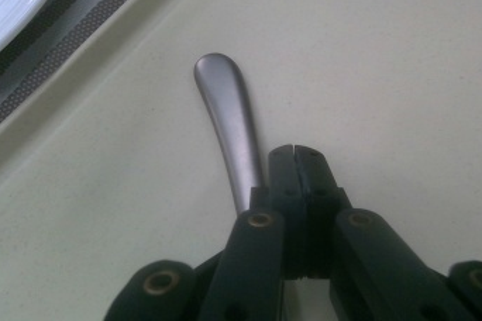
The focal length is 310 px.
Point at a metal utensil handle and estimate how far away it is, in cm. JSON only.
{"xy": [219, 78], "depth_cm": 12.7}
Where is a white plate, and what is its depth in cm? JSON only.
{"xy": [3, 4], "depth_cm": 12.1}
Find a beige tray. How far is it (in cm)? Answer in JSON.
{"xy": [403, 76], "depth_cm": 12.8}
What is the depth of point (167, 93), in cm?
12.9
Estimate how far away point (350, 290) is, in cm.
6.8
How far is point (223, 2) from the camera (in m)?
0.141
